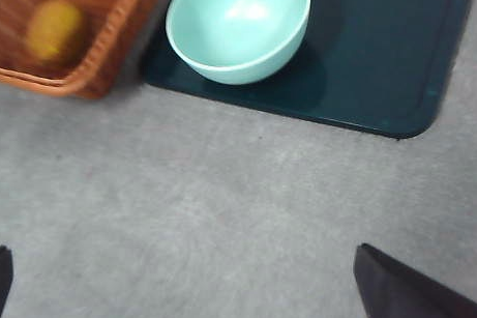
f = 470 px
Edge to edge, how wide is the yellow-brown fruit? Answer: 5.7 centimeters
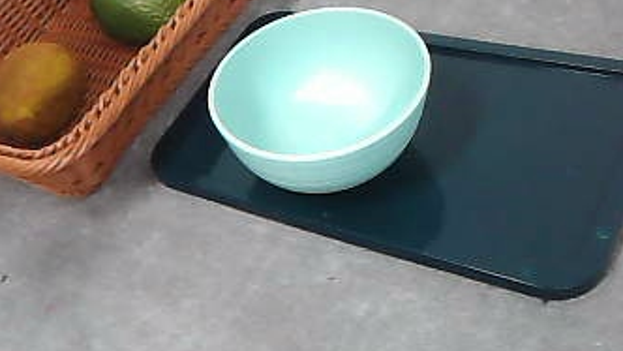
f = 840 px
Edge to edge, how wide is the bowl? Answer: 11.6 centimeters
